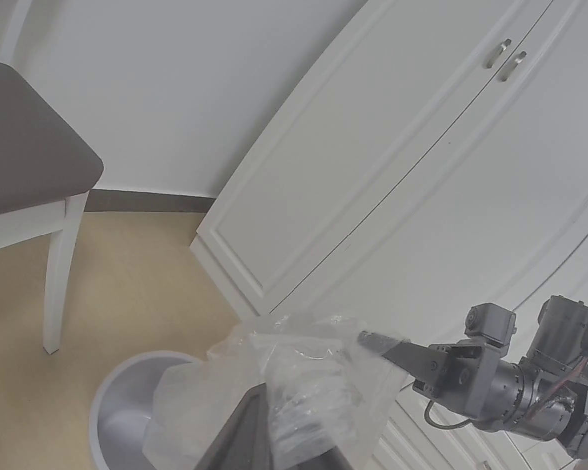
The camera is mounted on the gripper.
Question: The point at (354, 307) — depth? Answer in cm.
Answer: about 64.7 cm

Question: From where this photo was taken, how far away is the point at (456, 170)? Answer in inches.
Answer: about 20.9 in

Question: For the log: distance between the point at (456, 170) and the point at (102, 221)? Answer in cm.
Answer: about 101.5 cm

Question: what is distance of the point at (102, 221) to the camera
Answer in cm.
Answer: about 71.5 cm

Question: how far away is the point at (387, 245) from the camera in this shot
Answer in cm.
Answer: about 60.7 cm

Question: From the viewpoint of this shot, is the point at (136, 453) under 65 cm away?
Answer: yes

